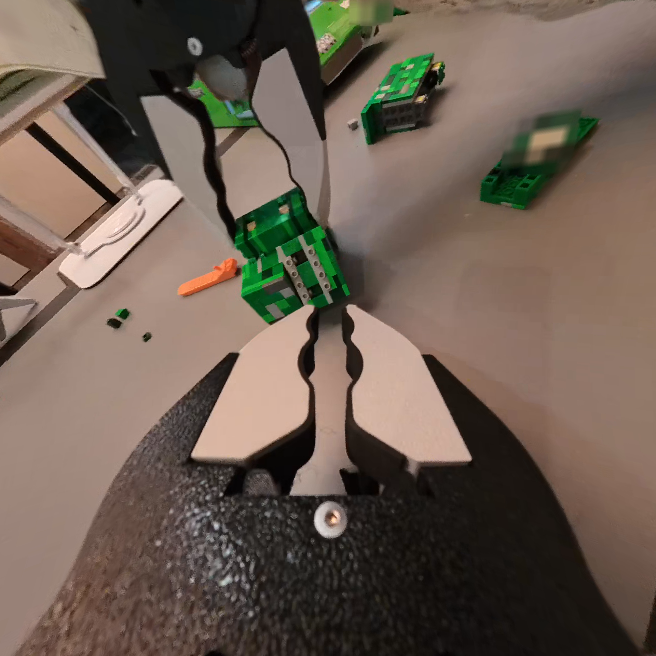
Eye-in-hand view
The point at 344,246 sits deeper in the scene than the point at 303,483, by 3.5 in.
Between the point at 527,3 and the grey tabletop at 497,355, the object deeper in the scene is the point at 527,3.
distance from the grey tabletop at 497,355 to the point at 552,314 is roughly 1.5 in
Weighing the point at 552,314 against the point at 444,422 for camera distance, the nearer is the point at 444,422.
